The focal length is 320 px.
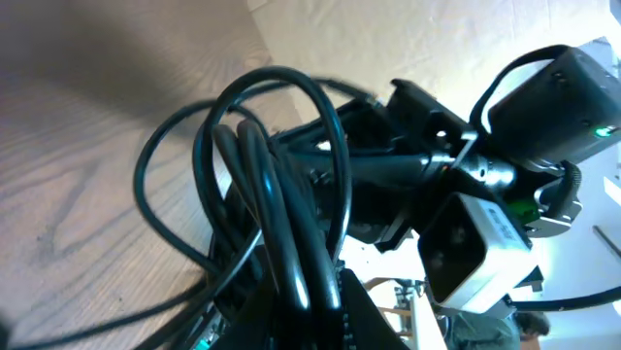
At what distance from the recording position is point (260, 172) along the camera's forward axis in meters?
0.081

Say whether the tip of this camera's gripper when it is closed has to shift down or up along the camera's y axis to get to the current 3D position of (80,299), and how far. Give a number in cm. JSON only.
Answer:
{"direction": "down", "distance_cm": 8.0}

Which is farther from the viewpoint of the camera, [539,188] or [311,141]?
[539,188]

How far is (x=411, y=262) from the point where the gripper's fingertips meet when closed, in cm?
39.8

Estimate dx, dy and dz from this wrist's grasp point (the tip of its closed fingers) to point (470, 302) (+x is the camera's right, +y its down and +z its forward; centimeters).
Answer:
(7.2, 2.4, 4.6)

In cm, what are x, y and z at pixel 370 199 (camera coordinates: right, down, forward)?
(3.2, 1.4, 17.8)

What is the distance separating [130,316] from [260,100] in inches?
20.62

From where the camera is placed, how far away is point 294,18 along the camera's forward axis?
2.679ft

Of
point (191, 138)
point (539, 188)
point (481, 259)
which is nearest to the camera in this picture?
point (481, 259)

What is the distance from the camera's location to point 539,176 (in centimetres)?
22.4

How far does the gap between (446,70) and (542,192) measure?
2.242ft

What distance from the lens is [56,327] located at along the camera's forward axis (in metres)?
0.264

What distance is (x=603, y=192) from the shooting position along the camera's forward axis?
3.537m

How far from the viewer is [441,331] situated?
2109 millimetres

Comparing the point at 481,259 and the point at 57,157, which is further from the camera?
the point at 57,157

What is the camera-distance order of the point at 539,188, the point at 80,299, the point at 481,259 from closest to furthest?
the point at 481,259 → the point at 539,188 → the point at 80,299

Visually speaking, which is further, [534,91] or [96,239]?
[96,239]

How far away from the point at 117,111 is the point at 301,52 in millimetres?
576

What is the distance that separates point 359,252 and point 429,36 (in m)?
0.622

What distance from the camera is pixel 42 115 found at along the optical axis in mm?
300

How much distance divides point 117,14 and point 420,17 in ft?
2.148

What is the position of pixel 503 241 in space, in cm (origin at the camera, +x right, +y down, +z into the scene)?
(8.1, 2.8, 13.4)

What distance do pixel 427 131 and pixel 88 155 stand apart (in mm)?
338

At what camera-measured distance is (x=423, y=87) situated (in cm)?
84.9

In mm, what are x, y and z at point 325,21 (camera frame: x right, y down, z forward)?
(33, -394, 808)

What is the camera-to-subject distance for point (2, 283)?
24.3 cm

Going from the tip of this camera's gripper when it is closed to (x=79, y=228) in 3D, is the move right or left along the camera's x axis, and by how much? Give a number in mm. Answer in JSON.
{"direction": "left", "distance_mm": 225}
